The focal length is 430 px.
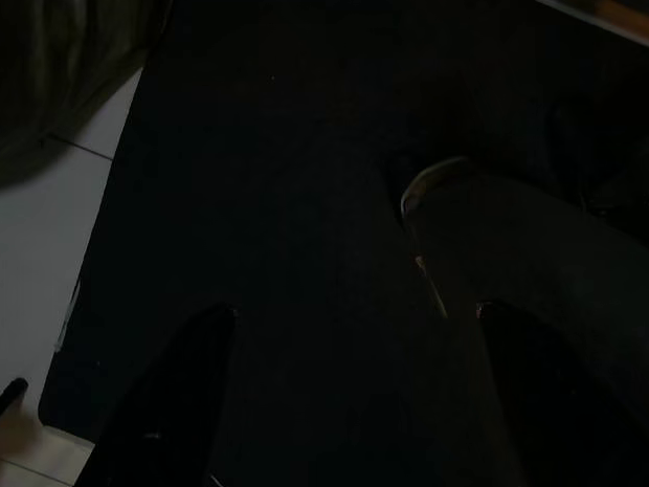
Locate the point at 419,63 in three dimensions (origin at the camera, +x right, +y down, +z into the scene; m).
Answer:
(0.131, -0.249, 0.589)

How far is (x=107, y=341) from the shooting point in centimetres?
69.7

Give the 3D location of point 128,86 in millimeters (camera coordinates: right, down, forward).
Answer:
(-282, -225, 614)

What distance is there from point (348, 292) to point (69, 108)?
459 millimetres

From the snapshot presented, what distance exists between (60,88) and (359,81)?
0.38 m

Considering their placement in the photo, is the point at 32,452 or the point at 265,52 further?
the point at 32,452

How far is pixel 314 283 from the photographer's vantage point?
2.169 feet

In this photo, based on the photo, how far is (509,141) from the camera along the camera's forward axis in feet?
1.99

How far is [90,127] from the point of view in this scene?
0.63 metres

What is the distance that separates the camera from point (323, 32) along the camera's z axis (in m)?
0.58

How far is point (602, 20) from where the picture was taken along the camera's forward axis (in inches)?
22.28

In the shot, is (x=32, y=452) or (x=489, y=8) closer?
(x=489, y=8)

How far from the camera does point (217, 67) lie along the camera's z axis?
23.69 inches

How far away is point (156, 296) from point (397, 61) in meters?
0.50

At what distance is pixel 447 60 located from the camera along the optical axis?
586 mm

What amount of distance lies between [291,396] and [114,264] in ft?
1.15

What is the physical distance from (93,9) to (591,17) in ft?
2.06

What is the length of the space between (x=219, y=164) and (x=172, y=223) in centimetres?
11.6

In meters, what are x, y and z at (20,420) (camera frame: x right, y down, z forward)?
(-0.521, 0.303, 0.737)

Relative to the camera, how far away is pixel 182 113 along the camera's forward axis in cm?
61.7
